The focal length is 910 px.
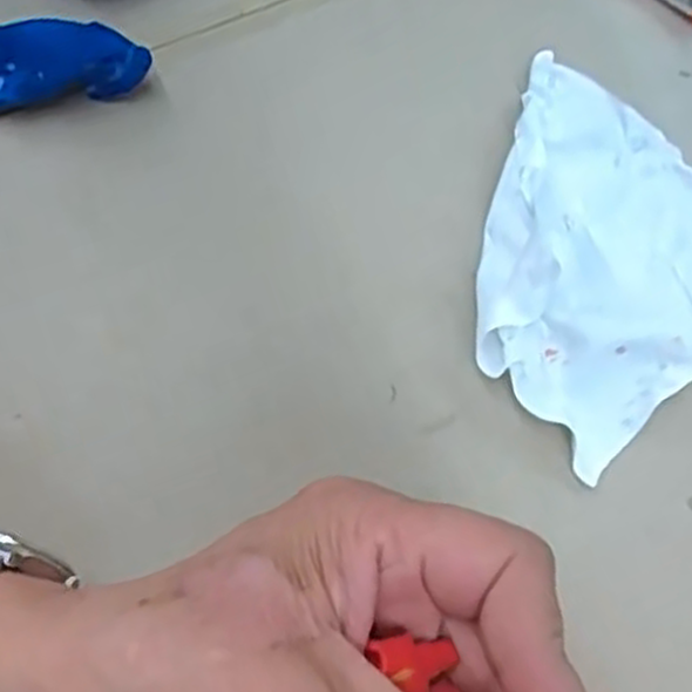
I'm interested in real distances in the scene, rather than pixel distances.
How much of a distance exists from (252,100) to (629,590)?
0.695 ft

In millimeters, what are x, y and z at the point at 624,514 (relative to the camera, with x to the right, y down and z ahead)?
(88, 53, 288)

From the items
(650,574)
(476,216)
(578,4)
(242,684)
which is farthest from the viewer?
(578,4)

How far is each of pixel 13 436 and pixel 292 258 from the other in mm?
108

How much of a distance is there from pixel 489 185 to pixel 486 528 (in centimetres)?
16.1

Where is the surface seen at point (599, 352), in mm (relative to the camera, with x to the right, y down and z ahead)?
(81, 3, 295)

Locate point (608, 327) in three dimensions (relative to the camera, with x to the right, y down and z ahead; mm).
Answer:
(83, -5, 297)

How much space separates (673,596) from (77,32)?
0.878 feet

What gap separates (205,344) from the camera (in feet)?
0.981

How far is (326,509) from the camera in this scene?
0.658ft

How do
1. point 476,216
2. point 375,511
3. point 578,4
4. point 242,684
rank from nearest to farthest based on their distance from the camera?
1. point 242,684
2. point 375,511
3. point 476,216
4. point 578,4

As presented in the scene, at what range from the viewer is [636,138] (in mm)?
343

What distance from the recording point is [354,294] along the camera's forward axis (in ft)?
1.008

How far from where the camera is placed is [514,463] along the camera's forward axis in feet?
0.958

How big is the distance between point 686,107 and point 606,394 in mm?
126

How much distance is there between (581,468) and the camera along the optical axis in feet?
0.946

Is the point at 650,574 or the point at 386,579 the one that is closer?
the point at 386,579

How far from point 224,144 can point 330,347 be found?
8.5cm

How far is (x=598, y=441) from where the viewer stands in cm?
29.5

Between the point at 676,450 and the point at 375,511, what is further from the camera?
the point at 676,450

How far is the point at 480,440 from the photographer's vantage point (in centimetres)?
29.5

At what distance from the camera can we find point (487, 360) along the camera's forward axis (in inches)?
11.39

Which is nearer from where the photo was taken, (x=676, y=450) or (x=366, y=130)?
(x=676, y=450)
